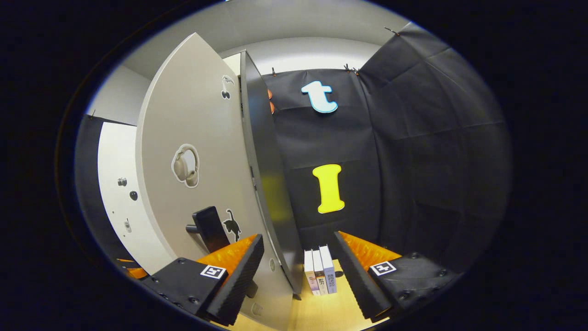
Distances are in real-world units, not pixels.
Distance from the spot at (350,179) to the spot at (190,215)?
Answer: 81.2 cm.
Which is closer to where the photo was taken from, the spot at (190,215) or the spot at (320,106)?
Answer: The spot at (190,215).
What is the distance between the camera and the spot at (314,109)?
Answer: 79.5 cm.
Please verify whether the lens is less than 100 cm from the spot at (350,179). Return a boolean.
Answer: True
What depth would a depth sensor at the camera report for the spot at (404,237)?
Answer: 60.0 cm.
Need the farther of the spot at (228,181) and the spot at (268,85) from the camera.
Answer: The spot at (268,85).
Not the pixel distance, the real one: how far is the spot at (404,237) from the spot at (314,109)?
Answer: 103.4 cm.
